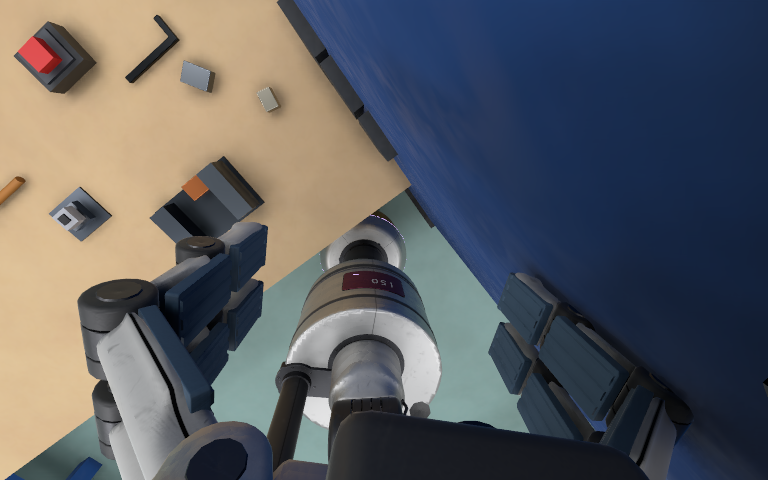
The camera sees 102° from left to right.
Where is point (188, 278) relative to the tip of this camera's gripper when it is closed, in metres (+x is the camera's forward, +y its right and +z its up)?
(-0.060, -0.056, 0.016)

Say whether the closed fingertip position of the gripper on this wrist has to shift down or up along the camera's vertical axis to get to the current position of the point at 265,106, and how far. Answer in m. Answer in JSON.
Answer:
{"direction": "up", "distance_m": 0.323}

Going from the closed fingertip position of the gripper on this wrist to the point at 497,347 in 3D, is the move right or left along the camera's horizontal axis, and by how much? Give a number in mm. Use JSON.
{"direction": "right", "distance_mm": 54}

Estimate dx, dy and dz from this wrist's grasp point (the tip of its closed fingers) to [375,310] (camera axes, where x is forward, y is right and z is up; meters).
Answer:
(0.466, -0.018, -0.113)

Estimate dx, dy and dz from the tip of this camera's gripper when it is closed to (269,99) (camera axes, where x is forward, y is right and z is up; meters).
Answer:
(0.536, -0.254, 0.337)

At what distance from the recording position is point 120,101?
688 mm

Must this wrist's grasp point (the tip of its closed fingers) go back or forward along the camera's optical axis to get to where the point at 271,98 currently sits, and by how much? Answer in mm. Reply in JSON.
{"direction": "forward", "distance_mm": 536}

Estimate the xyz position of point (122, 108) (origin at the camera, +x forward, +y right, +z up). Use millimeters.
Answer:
(693, -585, 294)

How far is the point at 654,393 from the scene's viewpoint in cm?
8.1

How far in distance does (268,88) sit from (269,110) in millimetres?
45

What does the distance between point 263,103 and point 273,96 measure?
0.027 m

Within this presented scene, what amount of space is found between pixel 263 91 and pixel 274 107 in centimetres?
3.8

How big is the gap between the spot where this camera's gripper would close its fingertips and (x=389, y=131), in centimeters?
26.6

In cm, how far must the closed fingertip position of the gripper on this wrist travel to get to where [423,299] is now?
168.6

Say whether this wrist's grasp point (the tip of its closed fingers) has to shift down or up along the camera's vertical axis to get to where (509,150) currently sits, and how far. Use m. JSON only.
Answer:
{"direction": "up", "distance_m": 0.049}

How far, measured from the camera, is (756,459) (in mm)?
63

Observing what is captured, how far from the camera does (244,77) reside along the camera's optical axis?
689mm

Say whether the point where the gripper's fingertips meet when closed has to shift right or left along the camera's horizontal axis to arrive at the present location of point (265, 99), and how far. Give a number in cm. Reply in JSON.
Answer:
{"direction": "left", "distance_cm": 26.3}

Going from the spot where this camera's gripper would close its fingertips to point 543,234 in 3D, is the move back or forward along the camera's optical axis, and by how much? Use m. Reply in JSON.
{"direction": "back", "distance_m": 0.053}

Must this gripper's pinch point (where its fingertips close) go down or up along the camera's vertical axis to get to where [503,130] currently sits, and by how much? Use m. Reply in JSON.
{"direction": "up", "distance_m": 0.052}
